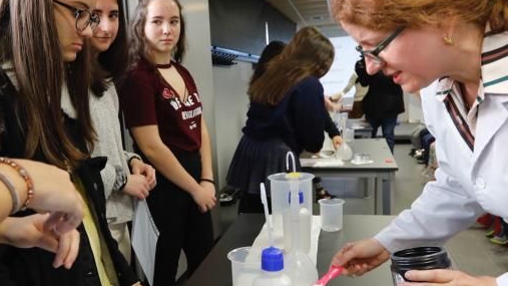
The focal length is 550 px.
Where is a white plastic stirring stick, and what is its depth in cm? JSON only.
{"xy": [267, 216], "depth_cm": 108.5}
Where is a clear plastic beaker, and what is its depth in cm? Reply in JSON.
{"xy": [243, 276], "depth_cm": 87.3}
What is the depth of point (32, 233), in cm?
71.1
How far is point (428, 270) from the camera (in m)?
0.696
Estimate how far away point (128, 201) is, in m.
1.352
